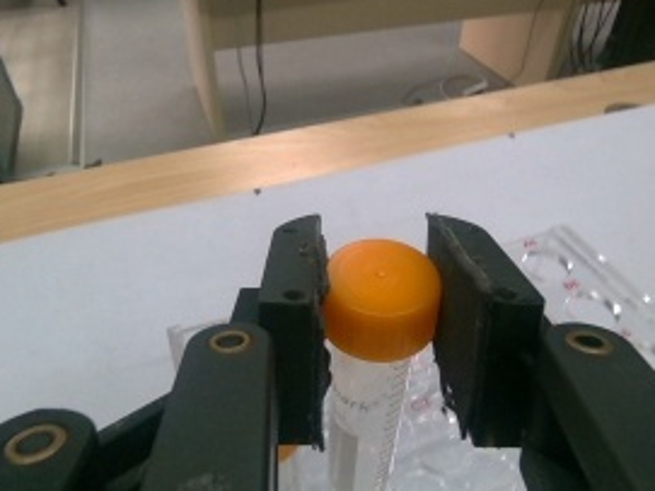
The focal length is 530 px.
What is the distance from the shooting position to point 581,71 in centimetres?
177.1

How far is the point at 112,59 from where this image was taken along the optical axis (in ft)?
7.421

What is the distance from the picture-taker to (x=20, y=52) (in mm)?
2321

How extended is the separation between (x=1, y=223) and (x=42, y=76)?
2126 mm

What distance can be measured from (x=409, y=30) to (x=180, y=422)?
2.648 m

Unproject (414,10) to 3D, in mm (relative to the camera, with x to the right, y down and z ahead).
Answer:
(250, -676, 1523)

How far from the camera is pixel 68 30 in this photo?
2.534 m

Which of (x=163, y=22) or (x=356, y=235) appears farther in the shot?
(x=163, y=22)

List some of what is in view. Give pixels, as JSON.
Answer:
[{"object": "clear tube", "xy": [383, 298]}]

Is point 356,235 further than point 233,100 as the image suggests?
No

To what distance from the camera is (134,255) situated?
301 millimetres

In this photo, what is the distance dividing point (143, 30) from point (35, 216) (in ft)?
8.166

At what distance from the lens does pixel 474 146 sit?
1.280ft

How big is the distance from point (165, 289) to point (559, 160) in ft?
0.924

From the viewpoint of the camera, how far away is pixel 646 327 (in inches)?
6.69

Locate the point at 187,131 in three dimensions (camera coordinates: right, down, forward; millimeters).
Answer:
(-477, -386, 1782)

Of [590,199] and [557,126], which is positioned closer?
[590,199]

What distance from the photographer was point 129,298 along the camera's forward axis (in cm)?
27.6
